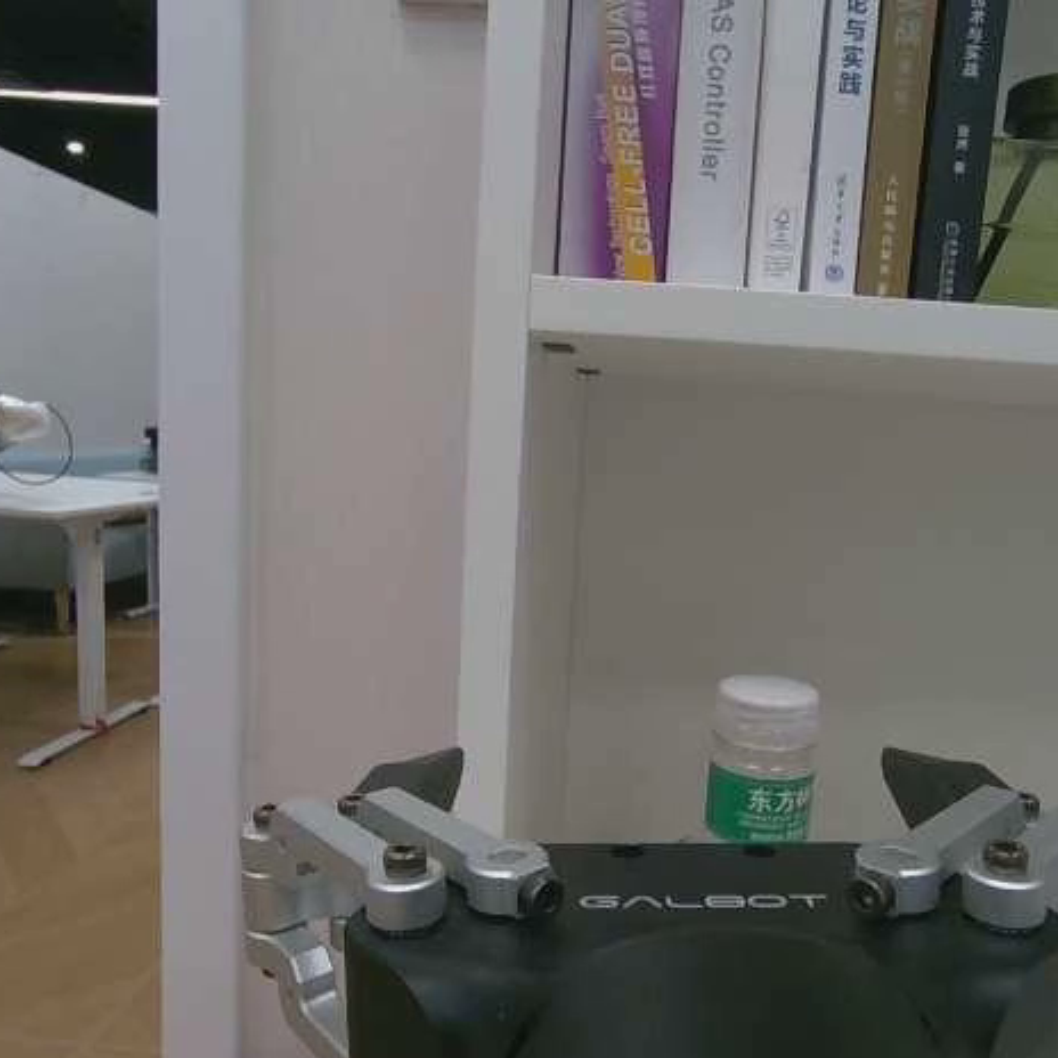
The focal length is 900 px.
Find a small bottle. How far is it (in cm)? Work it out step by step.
Position in the image: (758, 780)
Opposite edges: (711, 756), (813, 764)
Apparent size = √((813 − 711)² + (764 − 756)²) = 102 px
Actual size ≈ 3.9 cm
Distance from the camera = focal length × actual size / apparent size = 900 × 3.9 / 102 = 34.4 cm
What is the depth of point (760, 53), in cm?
33.3
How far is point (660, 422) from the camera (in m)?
0.53
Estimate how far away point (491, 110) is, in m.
0.28
